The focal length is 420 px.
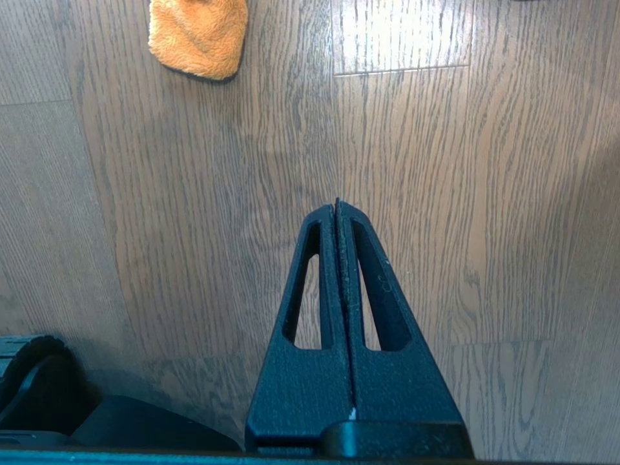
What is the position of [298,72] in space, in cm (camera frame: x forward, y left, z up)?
(38.7, 1.3, 15.0)

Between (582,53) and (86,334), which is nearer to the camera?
(582,53)

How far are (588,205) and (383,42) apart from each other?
0.917 ft

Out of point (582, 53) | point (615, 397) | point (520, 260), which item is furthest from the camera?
point (615, 397)

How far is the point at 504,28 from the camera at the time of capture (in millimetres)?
379

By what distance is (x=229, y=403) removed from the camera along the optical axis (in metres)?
0.524

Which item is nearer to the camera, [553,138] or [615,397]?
[553,138]

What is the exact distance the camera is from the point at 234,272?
0.458m

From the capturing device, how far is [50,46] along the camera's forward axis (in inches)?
14.73

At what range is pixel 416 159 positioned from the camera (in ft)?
1.373

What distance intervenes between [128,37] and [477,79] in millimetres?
328

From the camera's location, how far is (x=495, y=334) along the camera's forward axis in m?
0.502

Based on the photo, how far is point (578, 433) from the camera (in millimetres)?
570

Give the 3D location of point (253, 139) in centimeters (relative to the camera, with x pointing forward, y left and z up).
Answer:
(40.8, 5.8, 9.2)

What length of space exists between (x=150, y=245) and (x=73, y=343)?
0.566ft

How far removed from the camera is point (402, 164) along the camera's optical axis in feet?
1.376

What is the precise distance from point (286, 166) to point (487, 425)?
0.442 m

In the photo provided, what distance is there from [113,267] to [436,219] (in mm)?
360

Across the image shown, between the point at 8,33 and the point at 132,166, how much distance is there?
159mm

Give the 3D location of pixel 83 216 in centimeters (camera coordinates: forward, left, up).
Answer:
(43.3, 24.5, 1.7)

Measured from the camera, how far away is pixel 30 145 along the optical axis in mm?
406

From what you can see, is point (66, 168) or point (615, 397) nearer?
point (66, 168)

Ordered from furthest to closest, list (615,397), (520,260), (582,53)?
(615,397) → (520,260) → (582,53)
